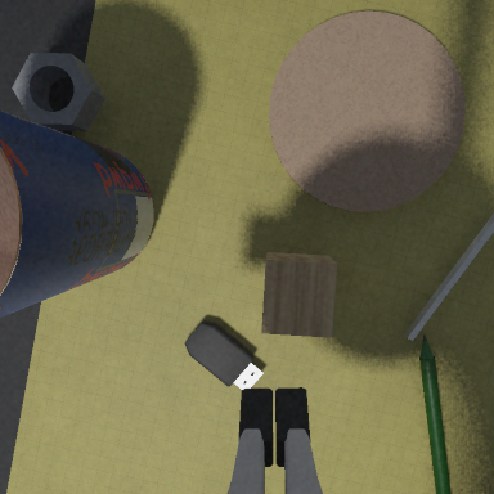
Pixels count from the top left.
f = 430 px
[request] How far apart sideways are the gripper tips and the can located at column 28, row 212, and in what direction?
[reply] Left: 6.1 cm.
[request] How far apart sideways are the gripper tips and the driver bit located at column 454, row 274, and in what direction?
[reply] Right: 9.2 cm.
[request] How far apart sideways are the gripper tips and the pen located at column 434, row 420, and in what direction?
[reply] Right: 8.3 cm.
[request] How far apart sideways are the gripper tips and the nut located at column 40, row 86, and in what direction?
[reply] Left: 11.2 cm.
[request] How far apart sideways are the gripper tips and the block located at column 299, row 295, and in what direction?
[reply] Right: 1.2 cm.
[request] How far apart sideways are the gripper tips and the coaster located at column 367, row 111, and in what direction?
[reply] Right: 4.7 cm.
